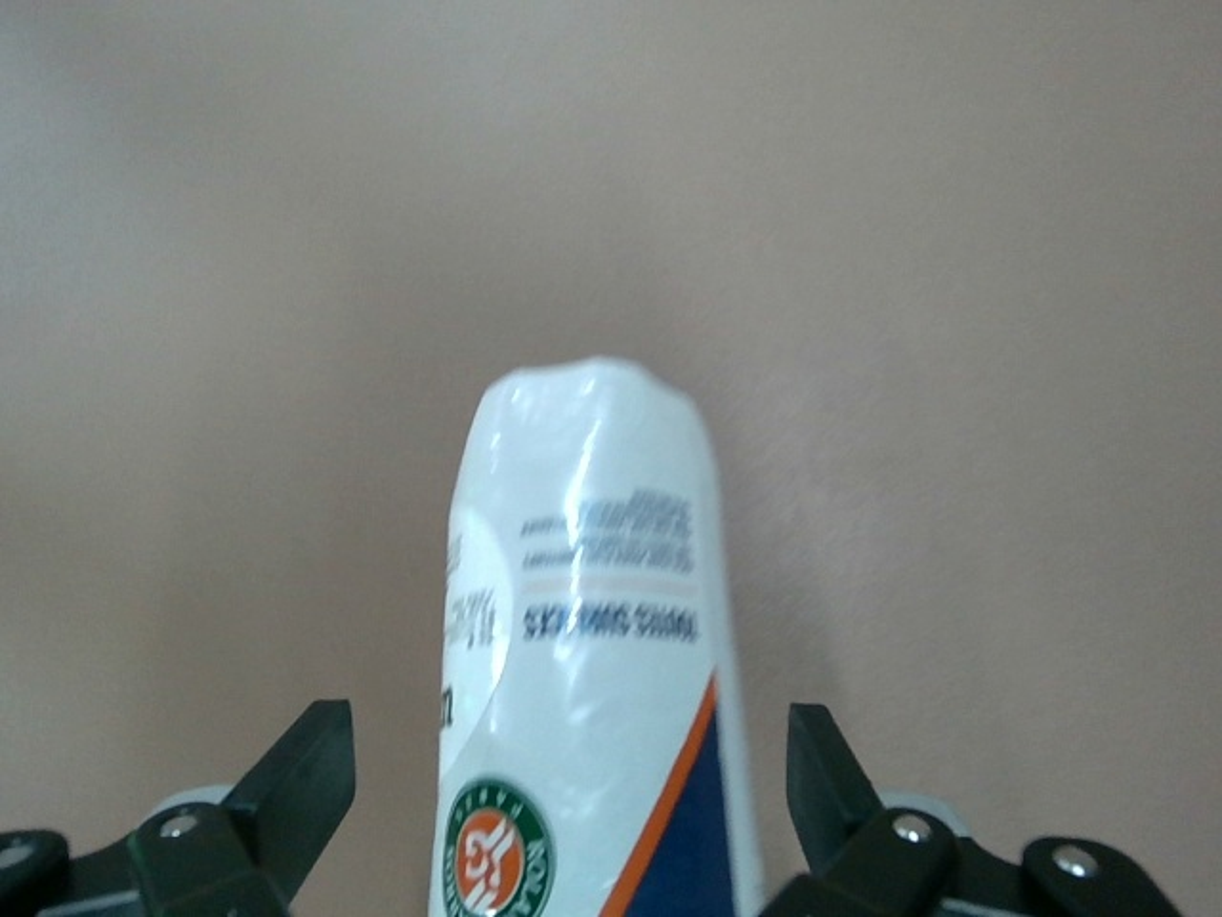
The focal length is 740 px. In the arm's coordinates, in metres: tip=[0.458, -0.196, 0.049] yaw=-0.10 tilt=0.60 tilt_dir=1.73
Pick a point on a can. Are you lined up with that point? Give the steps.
Can: pixel (592, 631)
Where the gripper would land if lowered vertically: (570, 746)
Gap right in the image ≈ 0.010 m
Gap up in the image ≈ 0.019 m
Image right, in the arm's axes = (cos(yaw), sin(yaw)) = (cos(-0.10), sin(-0.10)) = (0.995, -0.100)
Image up, in the arm's axes = (-sin(yaw), cos(yaw)) = (0.100, 0.995)
Move = gap right × image right + gap up × image up = 0.010 × (0.995, -0.100) + 0.019 × (0.100, 0.995) = (0.012, 0.018) m
New position = tip + move = (0.458, -0.196) + (0.012, 0.018) = (0.470, -0.178) m
Distance to move = √(0.012² + 0.018²) = 0.022 m
Lined up (within 0.02 m)? 0.022 ≥ 0.02, so no
